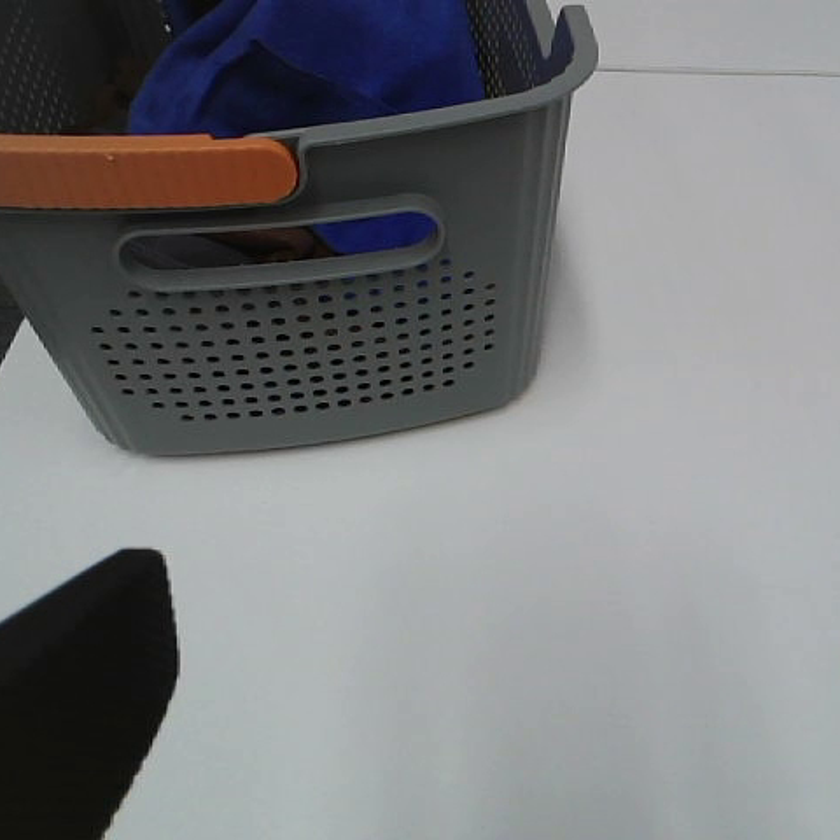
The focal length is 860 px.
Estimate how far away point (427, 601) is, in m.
0.39
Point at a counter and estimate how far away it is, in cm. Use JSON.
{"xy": [805, 314], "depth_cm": 52.3}
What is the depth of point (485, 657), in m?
0.38
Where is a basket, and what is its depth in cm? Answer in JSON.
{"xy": [314, 349], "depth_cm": 38.6}
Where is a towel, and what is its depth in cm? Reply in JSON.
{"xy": [294, 70], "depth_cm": 45.6}
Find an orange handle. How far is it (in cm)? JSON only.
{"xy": [130, 170], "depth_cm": 29.3}
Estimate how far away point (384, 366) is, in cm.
40.6
